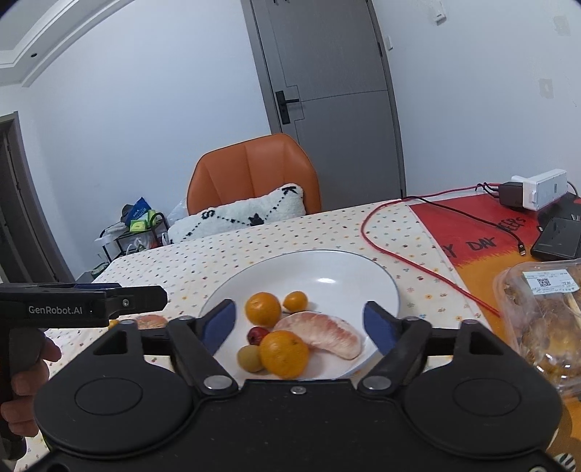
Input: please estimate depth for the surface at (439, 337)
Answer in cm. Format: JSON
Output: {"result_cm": 7.9}
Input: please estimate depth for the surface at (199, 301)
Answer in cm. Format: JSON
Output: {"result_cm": 36.3}
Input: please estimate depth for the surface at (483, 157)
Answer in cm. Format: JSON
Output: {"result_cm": 83.8}
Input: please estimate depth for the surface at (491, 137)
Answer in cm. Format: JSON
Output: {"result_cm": 74.2}
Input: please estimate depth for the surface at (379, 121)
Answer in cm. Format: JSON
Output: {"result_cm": 169.8}
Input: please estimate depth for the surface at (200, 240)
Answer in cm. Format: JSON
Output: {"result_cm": 57.9}
